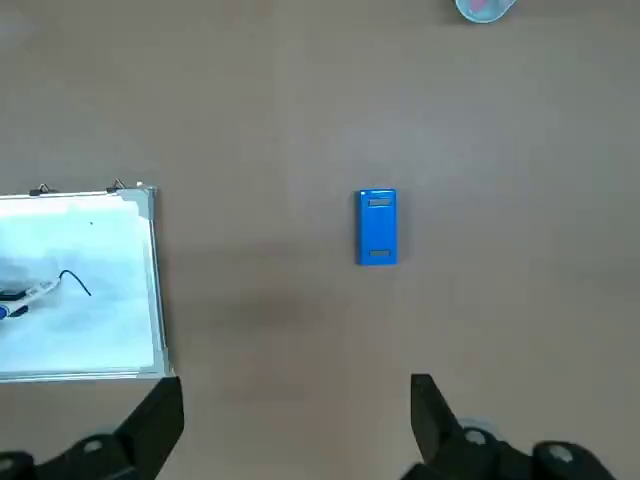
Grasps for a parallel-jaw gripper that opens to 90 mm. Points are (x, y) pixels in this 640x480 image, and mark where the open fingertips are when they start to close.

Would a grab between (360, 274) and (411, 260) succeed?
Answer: No

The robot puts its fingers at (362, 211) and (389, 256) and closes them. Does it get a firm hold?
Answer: No

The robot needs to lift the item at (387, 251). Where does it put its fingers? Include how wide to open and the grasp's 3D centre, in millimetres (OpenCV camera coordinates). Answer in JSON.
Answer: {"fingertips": [[352, 227], [401, 225]], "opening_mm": 72, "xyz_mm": [82, -23, 572]}

